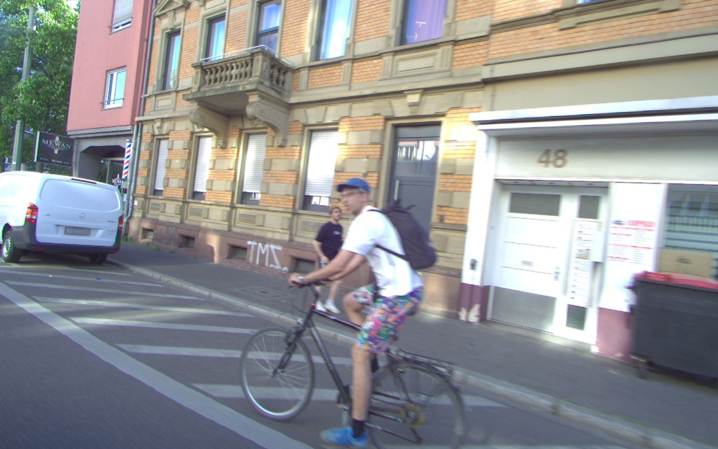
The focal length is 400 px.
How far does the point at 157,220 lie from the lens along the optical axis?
13.7m

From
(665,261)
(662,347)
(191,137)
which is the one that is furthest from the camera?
(191,137)

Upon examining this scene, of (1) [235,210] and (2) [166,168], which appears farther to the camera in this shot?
(2) [166,168]

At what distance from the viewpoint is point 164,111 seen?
13.6 meters

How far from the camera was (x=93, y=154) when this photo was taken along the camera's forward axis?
1758cm

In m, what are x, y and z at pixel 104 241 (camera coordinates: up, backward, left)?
(-0.37, -8.79, 5.69)

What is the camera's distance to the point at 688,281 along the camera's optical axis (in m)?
4.97

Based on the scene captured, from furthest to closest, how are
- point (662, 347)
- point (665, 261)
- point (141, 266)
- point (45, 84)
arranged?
point (45, 84) > point (141, 266) > point (665, 261) > point (662, 347)

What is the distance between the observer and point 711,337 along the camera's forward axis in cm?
478

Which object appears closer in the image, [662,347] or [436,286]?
[436,286]

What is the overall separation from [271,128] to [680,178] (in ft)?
27.1

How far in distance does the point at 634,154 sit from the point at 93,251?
1037cm

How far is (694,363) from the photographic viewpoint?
15.9 ft

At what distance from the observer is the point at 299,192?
10.1 m

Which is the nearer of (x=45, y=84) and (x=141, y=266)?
(x=141, y=266)

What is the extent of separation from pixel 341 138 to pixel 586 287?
226 inches

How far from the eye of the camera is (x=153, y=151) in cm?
1423

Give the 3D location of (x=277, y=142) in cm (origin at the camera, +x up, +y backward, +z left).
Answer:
(203, -1021, 211)

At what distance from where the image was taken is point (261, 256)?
10327mm

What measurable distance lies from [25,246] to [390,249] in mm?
8336

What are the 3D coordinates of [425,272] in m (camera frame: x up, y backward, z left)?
(-0.30, -2.56, -0.43)

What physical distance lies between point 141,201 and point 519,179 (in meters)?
12.9

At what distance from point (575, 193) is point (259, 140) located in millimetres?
8093
